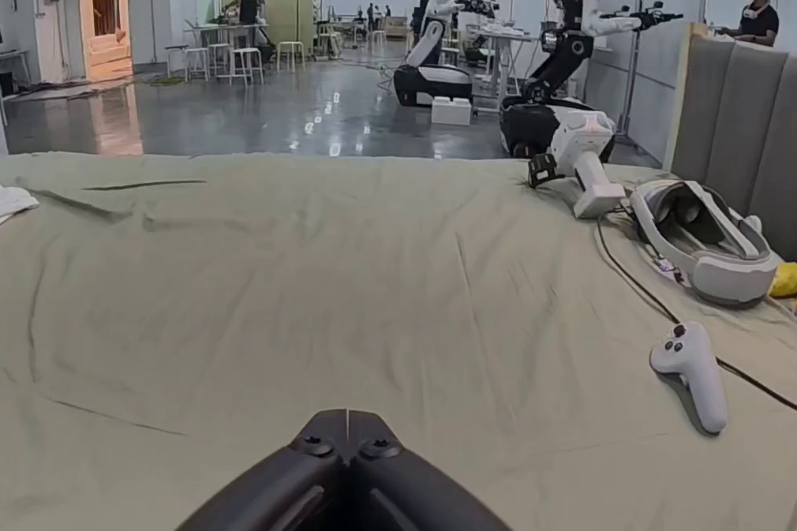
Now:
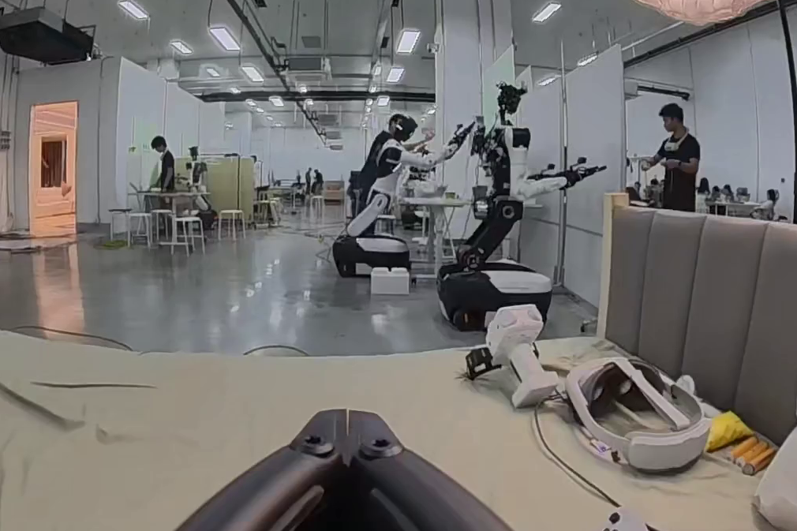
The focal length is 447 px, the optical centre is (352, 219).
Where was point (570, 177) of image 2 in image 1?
[645, 19]
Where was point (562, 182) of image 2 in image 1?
[636, 23]
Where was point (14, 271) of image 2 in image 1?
[72, 115]
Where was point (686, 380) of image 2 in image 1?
[754, 220]
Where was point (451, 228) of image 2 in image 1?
[517, 65]
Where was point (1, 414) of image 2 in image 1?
[48, 219]
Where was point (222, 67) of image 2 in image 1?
out of view
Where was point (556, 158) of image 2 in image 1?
[631, 2]
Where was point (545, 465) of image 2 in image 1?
[607, 273]
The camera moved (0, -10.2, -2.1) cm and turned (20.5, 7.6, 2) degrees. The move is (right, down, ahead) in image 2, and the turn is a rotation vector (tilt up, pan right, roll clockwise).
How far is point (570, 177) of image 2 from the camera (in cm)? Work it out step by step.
In image 1: (645, 19)
Lens distortion: too large to triangulate
Estimated depth ≈ 244.5 cm
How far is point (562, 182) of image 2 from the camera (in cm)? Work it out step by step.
In image 1: (636, 23)
Lens distortion: too large to triangulate
Estimated depth ≈ 246.0 cm
